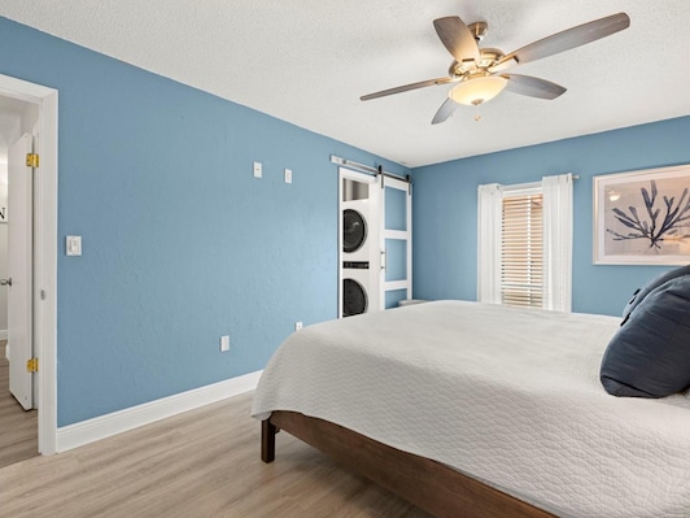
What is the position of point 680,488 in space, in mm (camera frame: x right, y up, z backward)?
(803, -551, -914)

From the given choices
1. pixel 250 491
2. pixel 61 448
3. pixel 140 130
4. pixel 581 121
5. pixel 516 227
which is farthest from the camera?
pixel 516 227

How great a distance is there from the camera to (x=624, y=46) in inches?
87.4

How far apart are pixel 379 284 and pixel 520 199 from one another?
6.31 ft

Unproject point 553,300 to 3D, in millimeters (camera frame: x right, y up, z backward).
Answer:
(2198, -439, -3980)

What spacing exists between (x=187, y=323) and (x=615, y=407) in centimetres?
254

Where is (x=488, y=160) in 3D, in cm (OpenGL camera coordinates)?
(173, 119, -452)

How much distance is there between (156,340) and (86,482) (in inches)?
36.0

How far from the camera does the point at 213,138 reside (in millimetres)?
2868

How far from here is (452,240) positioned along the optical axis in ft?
15.8

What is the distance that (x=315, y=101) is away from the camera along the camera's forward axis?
2.99 meters

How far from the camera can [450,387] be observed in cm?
135

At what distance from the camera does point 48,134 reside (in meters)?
2.05

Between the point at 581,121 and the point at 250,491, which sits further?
the point at 581,121

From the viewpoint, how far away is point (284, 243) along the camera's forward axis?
344cm

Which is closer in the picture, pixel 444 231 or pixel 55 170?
pixel 55 170

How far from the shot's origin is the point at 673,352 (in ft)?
3.71

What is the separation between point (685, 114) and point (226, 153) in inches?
157

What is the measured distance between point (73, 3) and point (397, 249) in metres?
3.97

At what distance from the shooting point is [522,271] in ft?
14.1

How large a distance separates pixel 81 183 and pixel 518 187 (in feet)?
13.7

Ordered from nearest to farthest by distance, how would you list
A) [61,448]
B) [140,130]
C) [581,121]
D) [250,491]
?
[250,491], [61,448], [140,130], [581,121]

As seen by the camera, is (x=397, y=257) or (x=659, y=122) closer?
(x=659, y=122)
